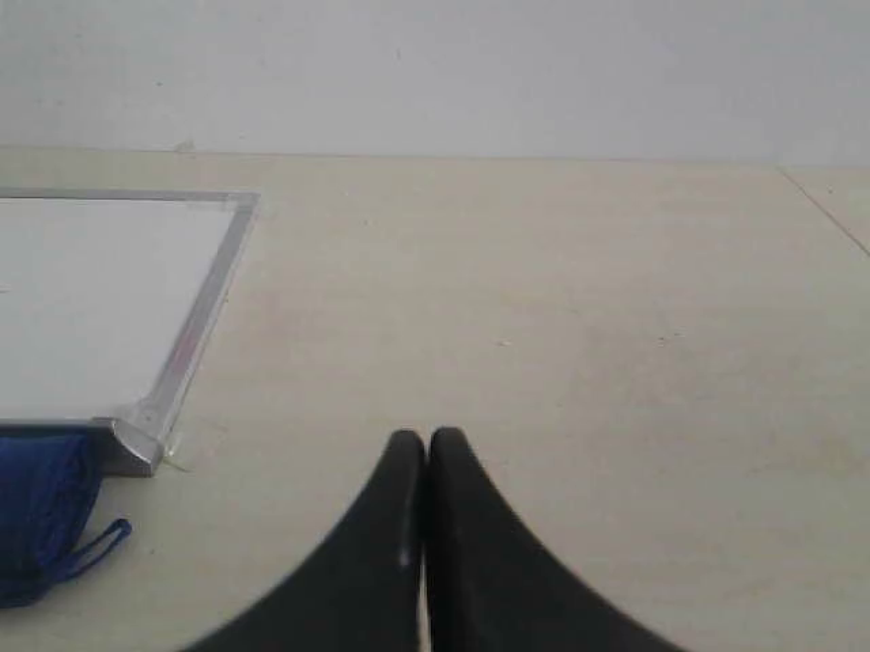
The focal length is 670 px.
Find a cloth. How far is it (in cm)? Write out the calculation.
Pixel: (41, 522)
Edge pixels: (66, 428), (66, 582)
Apparent size = 582 − 428 = 154 px
Physical size ≈ 6.9 cm
Depth = focal length × physical size / apparent size = 670 × 6.9 / 154 = 30.0 cm
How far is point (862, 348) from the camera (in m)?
0.428
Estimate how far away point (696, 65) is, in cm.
61.2
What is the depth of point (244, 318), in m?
0.442
